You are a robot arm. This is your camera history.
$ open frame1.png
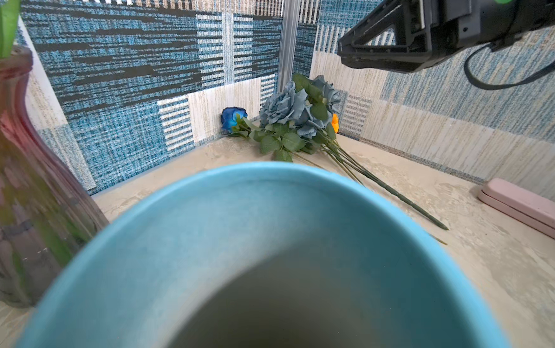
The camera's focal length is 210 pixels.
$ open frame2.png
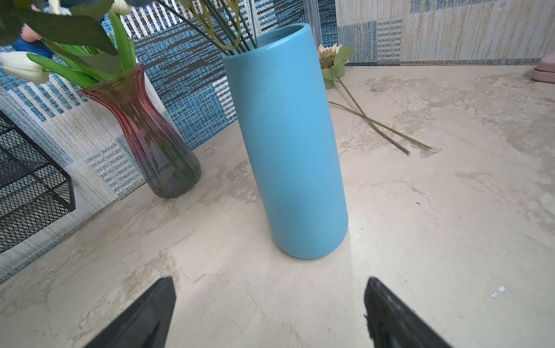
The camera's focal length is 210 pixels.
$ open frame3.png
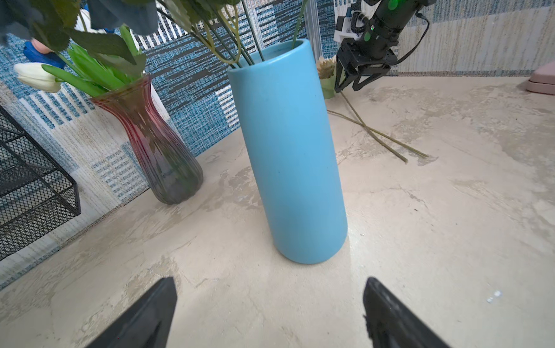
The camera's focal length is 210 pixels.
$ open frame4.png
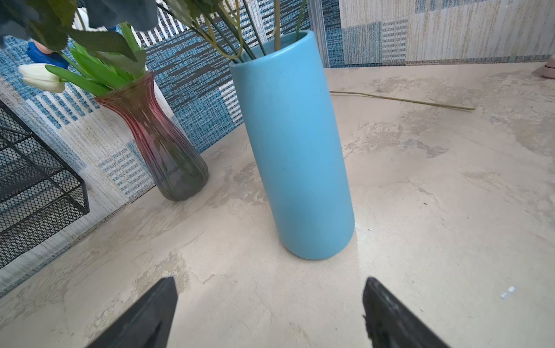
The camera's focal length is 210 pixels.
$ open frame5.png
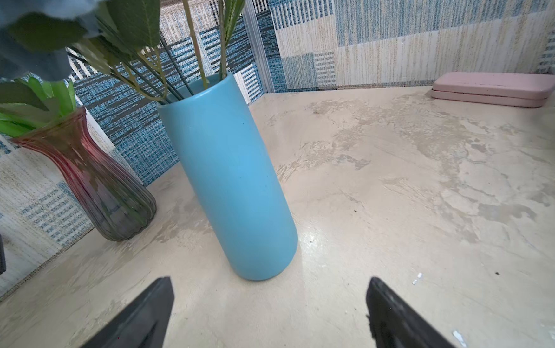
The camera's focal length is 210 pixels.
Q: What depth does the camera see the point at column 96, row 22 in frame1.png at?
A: About 11.4 inches.
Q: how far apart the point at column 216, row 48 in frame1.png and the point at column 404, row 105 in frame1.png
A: About 19.0 inches.
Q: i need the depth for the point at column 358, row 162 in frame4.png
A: About 14.4 inches.
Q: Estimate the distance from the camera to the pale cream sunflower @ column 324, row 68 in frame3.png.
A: About 25.5 inches.
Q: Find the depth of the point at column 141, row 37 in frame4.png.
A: About 17.4 inches.
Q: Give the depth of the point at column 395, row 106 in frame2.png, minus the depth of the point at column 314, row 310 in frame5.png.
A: 8.3 inches.
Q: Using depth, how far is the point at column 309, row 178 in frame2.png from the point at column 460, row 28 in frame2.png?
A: About 23.7 inches.
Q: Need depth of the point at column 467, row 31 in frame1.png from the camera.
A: About 6.8 inches.
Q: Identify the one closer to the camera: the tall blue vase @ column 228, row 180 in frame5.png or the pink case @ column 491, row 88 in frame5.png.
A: The tall blue vase.
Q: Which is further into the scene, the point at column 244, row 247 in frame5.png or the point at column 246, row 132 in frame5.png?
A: The point at column 244, row 247 in frame5.png.
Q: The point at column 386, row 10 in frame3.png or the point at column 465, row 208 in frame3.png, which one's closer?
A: The point at column 465, row 208 in frame3.png.
